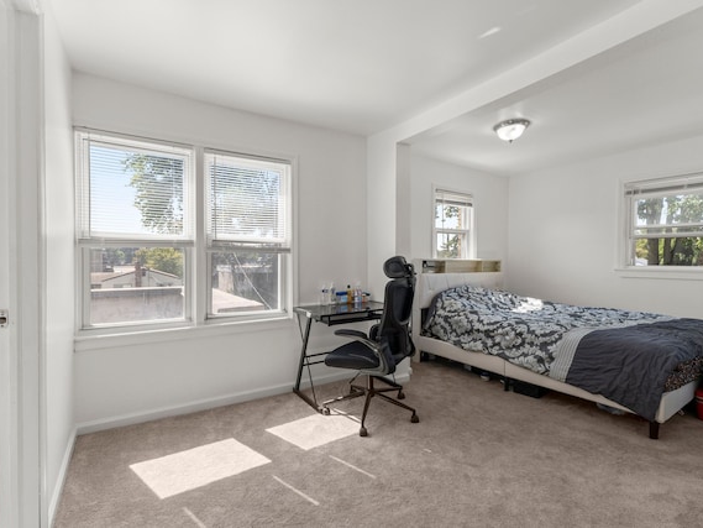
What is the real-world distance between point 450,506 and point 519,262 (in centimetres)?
459

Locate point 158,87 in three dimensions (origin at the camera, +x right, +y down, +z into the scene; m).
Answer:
(-1.44, -1.32, 2.77)

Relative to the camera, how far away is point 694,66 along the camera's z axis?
251cm

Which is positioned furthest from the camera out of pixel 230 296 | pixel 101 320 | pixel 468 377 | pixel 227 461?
pixel 468 377

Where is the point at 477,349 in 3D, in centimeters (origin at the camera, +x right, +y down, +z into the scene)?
(124, 84, 365)

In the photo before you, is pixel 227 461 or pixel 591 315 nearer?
pixel 227 461

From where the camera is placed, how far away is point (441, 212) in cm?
504

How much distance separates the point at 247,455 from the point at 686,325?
12.1 feet

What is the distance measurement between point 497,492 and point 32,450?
2.18 meters

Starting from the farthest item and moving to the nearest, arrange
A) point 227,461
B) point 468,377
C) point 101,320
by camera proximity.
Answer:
1. point 468,377
2. point 101,320
3. point 227,461

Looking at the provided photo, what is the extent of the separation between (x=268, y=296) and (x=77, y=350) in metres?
1.44

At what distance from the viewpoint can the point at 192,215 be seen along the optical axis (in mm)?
2982

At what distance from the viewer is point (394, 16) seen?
201 cm

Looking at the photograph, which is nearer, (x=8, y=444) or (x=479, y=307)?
(x=8, y=444)

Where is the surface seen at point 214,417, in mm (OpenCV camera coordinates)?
(-1046, 1168, 2831)

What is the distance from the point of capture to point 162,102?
9.33 feet

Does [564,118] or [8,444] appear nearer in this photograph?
[8,444]

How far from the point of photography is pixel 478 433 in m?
2.59

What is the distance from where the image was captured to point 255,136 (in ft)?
10.6

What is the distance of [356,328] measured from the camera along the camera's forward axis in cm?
377

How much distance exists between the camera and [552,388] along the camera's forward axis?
3.08 meters

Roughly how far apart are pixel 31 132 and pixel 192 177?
4.61ft

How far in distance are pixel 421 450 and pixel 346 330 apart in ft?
3.18
